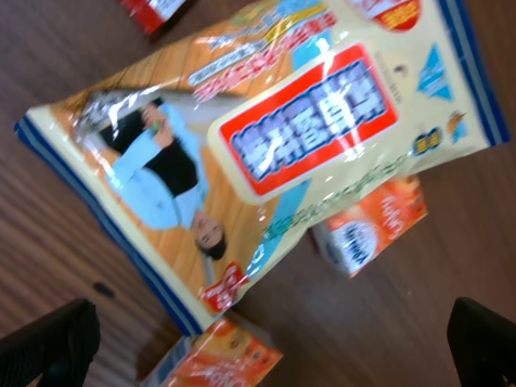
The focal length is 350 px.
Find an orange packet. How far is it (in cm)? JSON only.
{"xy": [228, 358], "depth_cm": 20.1}
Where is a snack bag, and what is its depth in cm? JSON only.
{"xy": [322, 95], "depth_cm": 16.9}
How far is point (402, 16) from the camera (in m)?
0.17
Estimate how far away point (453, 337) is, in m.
0.09
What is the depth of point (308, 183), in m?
0.18
